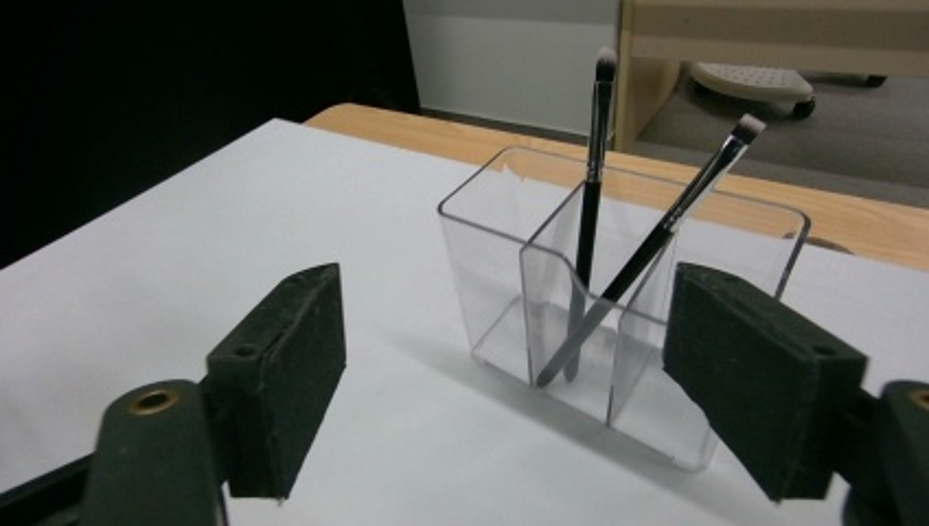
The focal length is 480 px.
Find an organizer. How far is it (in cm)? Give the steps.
Position in the image: (511, 213)
Edge pixels: (547, 395), (642, 176)
Apparent size = √((642 − 547)² + (395 − 176)²) = 239 px
Actual size ≈ 11.2 cm
Distance = focal length × actual size / apparent size = 480 × 11.2 / 239 = 22.5 cm
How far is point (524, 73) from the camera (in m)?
1.501
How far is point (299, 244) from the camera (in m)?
0.370
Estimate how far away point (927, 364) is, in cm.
22.4
